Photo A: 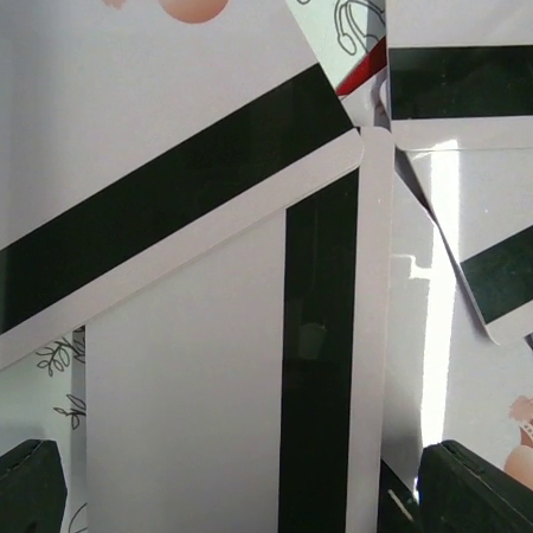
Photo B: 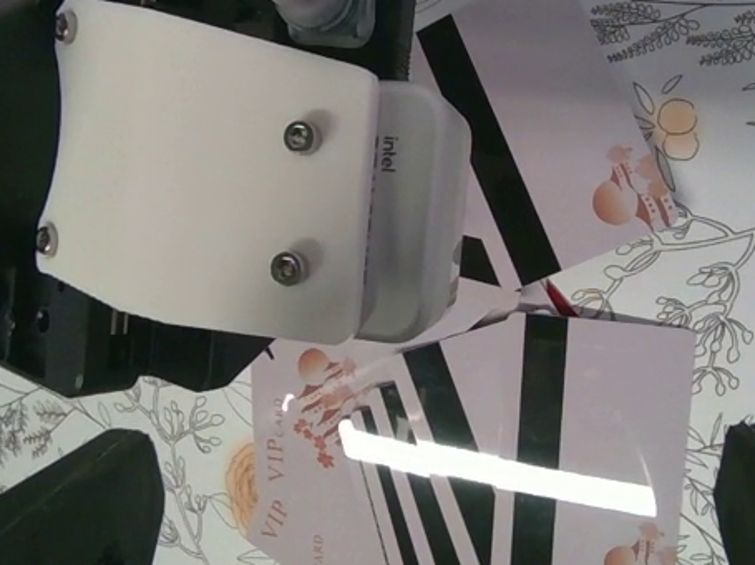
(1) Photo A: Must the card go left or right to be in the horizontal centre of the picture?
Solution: right
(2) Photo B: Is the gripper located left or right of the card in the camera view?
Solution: left
